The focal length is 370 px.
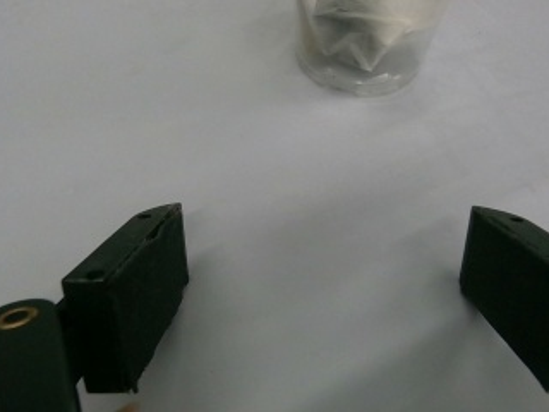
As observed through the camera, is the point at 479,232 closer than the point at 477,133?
Yes

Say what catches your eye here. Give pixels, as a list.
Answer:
- small clear cup (361, 52)

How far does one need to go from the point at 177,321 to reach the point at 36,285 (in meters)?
0.04

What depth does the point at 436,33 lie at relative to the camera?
157 mm

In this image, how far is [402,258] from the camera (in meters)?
0.11

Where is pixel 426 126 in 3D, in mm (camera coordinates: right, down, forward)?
(55, -29, 132)

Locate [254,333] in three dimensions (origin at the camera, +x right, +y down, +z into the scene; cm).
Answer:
(-0.5, 3.4, 9.9)

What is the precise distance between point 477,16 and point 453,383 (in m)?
0.15

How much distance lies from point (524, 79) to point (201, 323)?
0.15 metres

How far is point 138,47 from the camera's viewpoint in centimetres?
15.7

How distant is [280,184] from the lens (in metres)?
0.12

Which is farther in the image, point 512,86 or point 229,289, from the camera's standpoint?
point 512,86

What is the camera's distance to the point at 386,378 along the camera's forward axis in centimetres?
9.2

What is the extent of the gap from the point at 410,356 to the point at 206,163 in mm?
85

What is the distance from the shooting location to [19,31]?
164mm

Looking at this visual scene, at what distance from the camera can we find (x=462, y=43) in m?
0.15

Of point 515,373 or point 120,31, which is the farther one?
point 120,31

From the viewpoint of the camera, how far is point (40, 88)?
14.7cm
